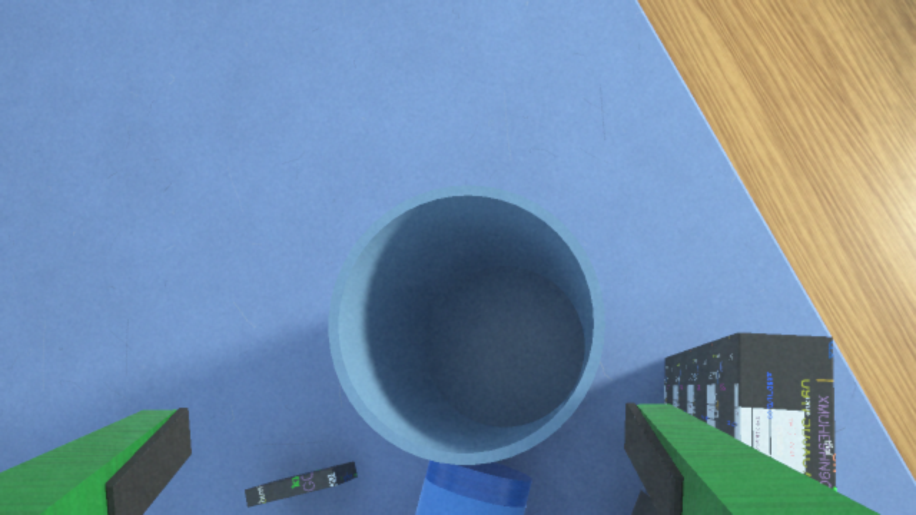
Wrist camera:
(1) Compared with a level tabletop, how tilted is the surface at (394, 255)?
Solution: 90°
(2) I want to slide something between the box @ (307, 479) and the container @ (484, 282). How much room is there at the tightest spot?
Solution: 6.7 cm
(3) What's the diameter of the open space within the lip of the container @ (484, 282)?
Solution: 10.7 cm
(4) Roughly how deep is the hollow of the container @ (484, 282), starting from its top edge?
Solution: 17.9 cm
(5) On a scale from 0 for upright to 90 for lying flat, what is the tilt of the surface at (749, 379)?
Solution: 90°
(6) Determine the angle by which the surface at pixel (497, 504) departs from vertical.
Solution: 58°
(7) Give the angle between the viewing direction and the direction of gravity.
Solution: 13°
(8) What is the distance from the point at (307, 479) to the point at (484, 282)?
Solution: 16.5 cm
